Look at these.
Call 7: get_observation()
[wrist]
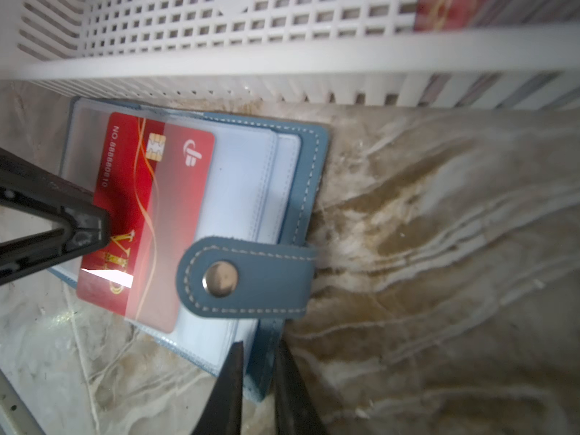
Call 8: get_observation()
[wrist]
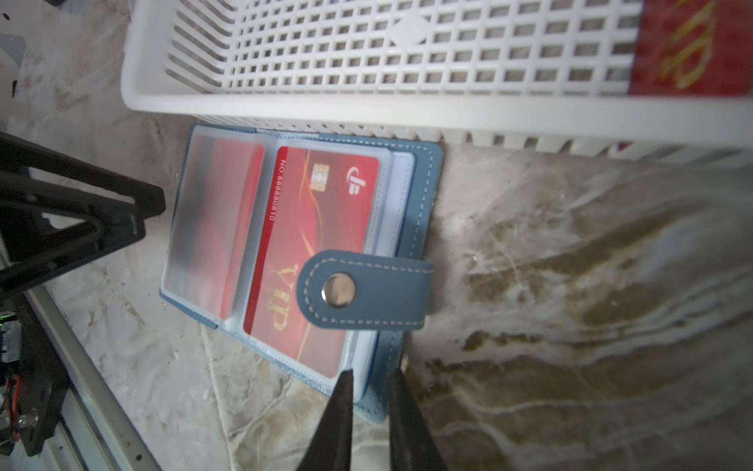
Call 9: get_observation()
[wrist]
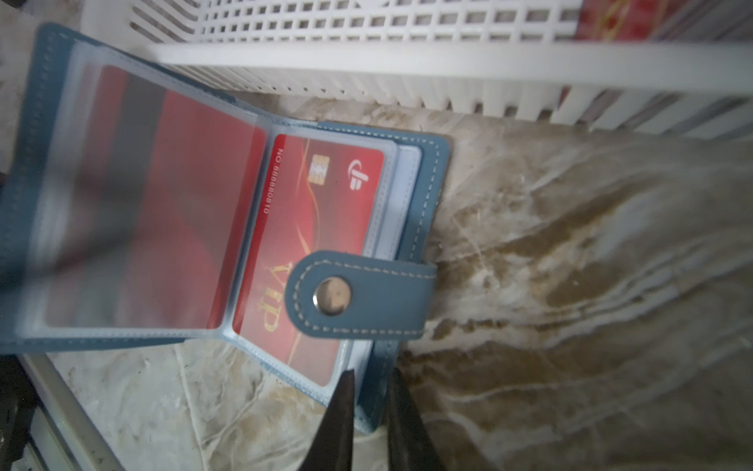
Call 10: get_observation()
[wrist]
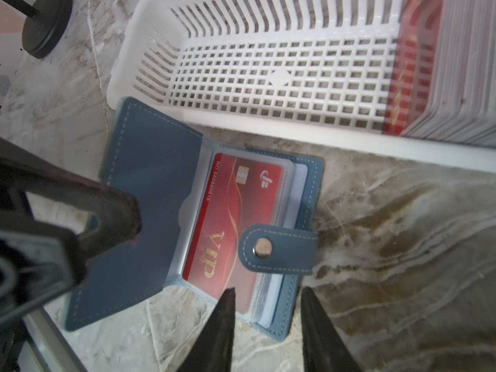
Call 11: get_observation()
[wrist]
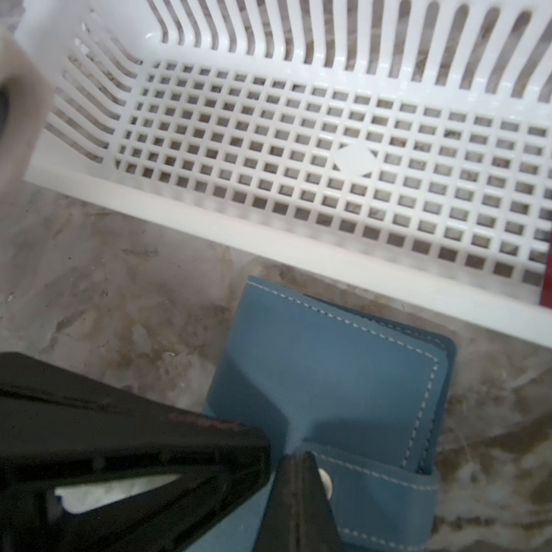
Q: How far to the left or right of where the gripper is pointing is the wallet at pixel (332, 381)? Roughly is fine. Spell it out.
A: right: thirteen millimetres
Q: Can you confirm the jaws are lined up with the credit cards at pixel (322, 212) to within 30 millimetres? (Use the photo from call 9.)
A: no
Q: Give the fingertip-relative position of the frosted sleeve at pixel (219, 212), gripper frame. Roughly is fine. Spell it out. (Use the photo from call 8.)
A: left: seventy-eight millimetres, up: thirty-four millimetres, forward: sixty-nine millimetres
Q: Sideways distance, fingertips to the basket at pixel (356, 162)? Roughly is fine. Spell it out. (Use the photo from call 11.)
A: right: twenty-six millimetres
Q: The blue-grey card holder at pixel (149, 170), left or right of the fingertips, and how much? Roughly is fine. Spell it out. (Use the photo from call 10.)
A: left: sixty-five millimetres
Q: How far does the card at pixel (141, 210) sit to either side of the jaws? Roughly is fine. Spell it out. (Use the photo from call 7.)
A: left: fifty-three millimetres
